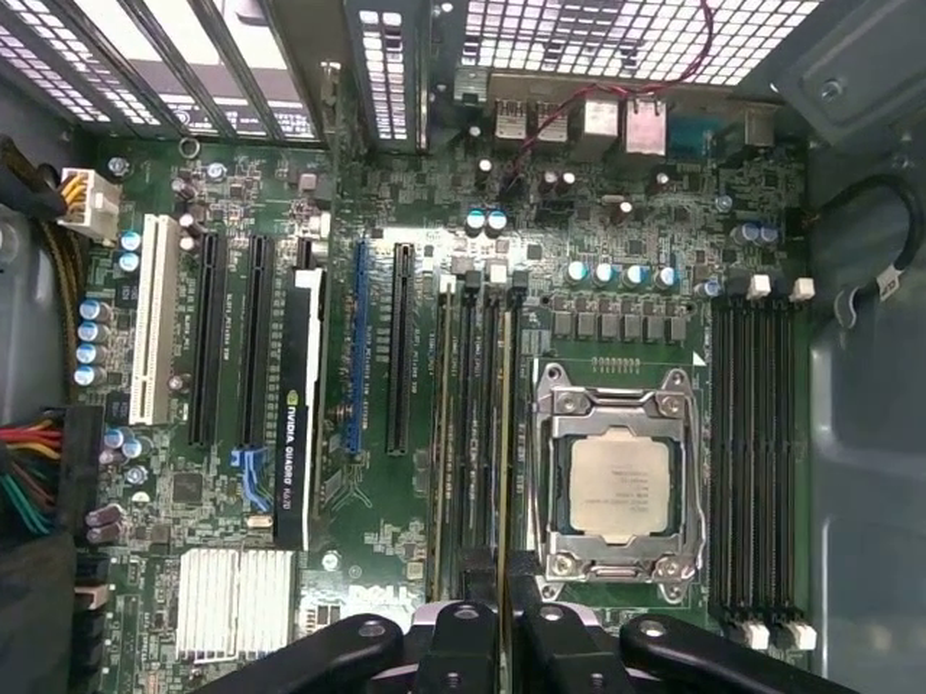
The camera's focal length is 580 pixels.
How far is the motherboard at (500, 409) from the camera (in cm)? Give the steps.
Actual size ≈ 30.4 cm
Edges: (106, 417), (805, 403)
Size in pixels = √((805 − 106)² + (417 − 403)²) = 699 px
Depth = focal length × actual size / size in pixels = 580 × 30.4 / 699 = 25.2 cm
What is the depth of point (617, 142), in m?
0.239
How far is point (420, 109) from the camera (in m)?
0.217
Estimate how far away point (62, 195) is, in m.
0.210
